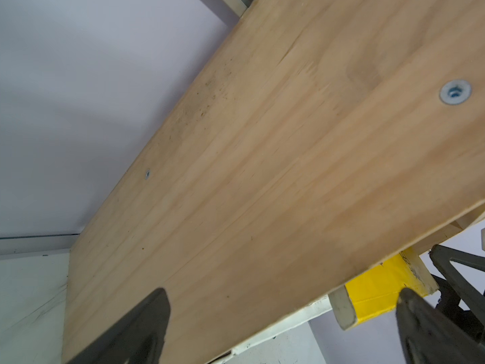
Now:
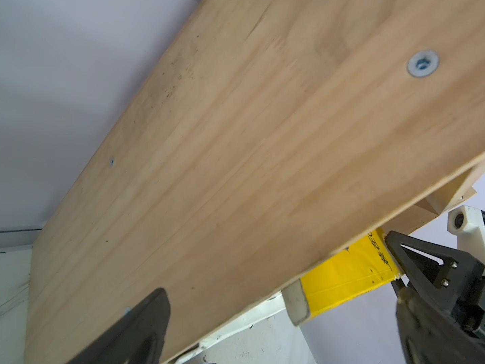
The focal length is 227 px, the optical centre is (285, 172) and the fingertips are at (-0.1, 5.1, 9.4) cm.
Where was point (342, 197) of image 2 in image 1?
[376, 216]
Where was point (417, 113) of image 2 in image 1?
[452, 139]
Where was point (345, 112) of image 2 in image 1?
[377, 135]
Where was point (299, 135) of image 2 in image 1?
[333, 155]
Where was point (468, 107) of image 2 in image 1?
out of view
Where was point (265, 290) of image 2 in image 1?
[301, 301]
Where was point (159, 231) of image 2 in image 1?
[194, 241]
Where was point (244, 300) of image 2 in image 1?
[280, 310]
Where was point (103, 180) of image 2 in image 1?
[139, 190]
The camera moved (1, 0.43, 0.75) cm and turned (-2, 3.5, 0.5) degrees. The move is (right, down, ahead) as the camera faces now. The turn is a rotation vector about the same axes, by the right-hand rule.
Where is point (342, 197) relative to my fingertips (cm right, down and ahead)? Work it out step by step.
Match in image 1: (376, 216)
Lens distortion: small
With the camera's turn undone = (376, 216) rotated by (2, -3.5, -0.5) degrees = (360, 206)
Shift in x = 360 - 342 = 18 px
Pixels from centre = 360 - 285 = 75 px
Depth = (focal length * move right - pixels from centre * move ahead) / shift = (227 * 1 - 75 * 0.75) / 18 = (227 - 56.25) / 18 = 170.75 / 18 = 9.5 cm
Right of the camera = (x - centre x) * depth / focal length = (342 - 285) * 9.5 / 227 = 2.4 cm
Down from the camera = (y - centre y) * depth / focal length = (197 - 172) * 9.5 / 227 = 1.0 cm
From the fingertips = (right, down, depth) - fingertips = (2.4, 1.0, 9.5) - (-0.1, 5.1, 9.4) = (2.5, -4.1, 0.1) cm
Between the fingers? no
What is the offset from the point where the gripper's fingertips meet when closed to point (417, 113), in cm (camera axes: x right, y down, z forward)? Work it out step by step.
Match in image 1: (452, 139)
Lens distortion: small, but non-square pixels can throw off triangulation
Depth: about 8.3 cm
Right of the camera: about 4.8 cm
Down from the camera: about -2.0 cm
From the fingertips = (right, down, depth) - fingertips = (4.8, -2.0, 8.3) - (-0.1, 5.1, 9.4) = (4.9, -7.1, -1.1) cm
Between the fingers? no
